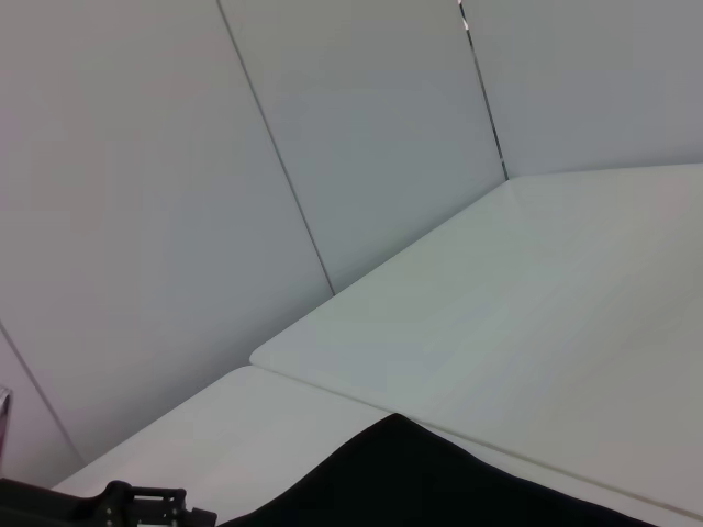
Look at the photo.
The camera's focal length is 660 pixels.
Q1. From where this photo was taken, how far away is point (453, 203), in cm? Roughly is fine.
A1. 106 centimetres

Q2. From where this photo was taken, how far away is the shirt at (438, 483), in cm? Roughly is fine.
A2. 49 centimetres

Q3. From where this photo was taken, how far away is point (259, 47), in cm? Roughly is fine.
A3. 84 centimetres

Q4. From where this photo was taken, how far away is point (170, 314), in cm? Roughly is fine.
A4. 82 centimetres

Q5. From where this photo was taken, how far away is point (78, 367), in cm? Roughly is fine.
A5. 77 centimetres

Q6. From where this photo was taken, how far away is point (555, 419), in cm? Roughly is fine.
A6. 51 centimetres

